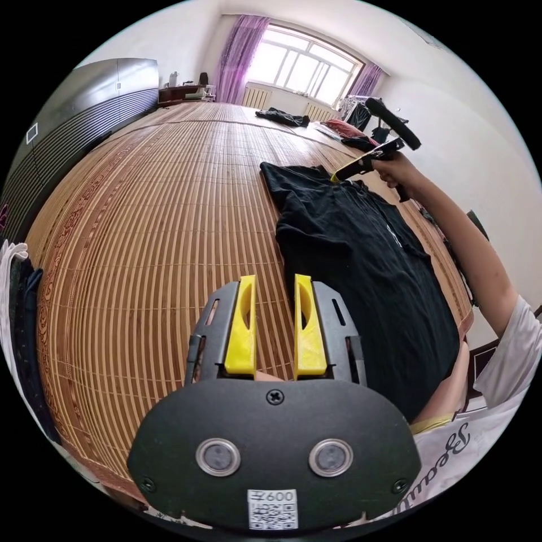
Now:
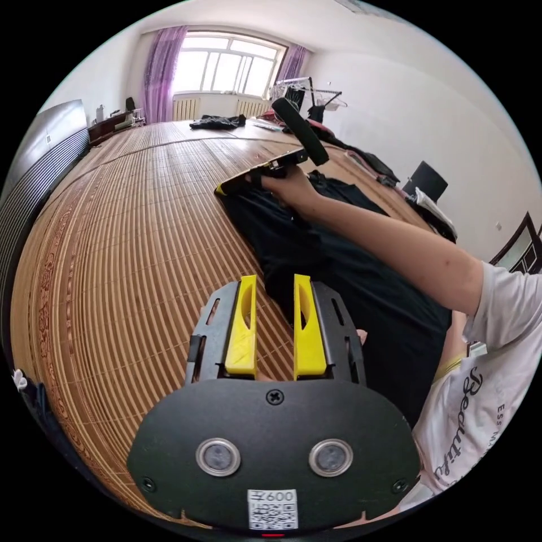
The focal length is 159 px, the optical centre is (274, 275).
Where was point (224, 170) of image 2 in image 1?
[276, 158]
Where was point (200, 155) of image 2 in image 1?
[256, 138]
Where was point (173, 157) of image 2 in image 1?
[232, 133]
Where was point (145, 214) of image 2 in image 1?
[194, 168]
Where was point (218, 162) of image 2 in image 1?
[272, 150]
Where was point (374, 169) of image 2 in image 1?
[420, 199]
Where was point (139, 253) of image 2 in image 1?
[178, 193]
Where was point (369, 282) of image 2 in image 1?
[379, 289]
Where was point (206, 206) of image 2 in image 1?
[248, 178]
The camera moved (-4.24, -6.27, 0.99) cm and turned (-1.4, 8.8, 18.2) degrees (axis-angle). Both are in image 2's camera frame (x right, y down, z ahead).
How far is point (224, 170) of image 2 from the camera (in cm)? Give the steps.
Match in image 1: (276, 158)
Lens distortion: too large to triangulate
Depth ≈ 46.1 cm
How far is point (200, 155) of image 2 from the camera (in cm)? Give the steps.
Match in image 1: (256, 138)
Lens distortion: too large to triangulate
Depth ≈ 49.3 cm
